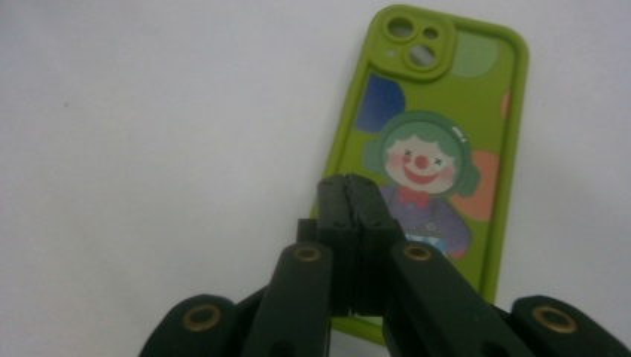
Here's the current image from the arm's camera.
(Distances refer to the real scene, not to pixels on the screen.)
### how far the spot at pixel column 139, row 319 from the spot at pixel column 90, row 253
38 millimetres.

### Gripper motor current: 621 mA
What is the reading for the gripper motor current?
The gripper motor current reads 621 mA.

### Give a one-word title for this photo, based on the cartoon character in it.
Clown

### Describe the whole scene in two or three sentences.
A green phone case with a cartoon clown printed on it lies on a plain white surface. A black gripper with closed jaws reaches in from the bottom of the view and covers part of the case.

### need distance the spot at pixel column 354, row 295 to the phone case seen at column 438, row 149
89 millimetres.

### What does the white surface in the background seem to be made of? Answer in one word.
Fabric

